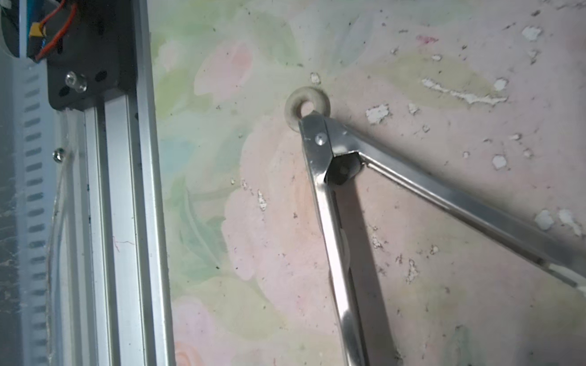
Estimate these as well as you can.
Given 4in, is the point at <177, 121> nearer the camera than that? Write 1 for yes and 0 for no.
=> 0
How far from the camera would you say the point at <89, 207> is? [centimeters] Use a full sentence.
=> The camera sees the point at <89, 207> at a depth of 24.5cm.
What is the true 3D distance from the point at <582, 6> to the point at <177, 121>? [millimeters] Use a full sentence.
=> As the crow flies, the point at <582, 6> to the point at <177, 121> is 230mm.
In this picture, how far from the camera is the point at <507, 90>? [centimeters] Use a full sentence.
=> In this image, the depth of the point at <507, 90> is roughly 13.0cm.
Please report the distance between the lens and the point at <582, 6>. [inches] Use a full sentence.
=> The depth of the point at <582, 6> is 4.8in.
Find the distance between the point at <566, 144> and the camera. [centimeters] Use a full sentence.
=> In camera coordinates, the point at <566, 144> has a depth of 11.6cm.
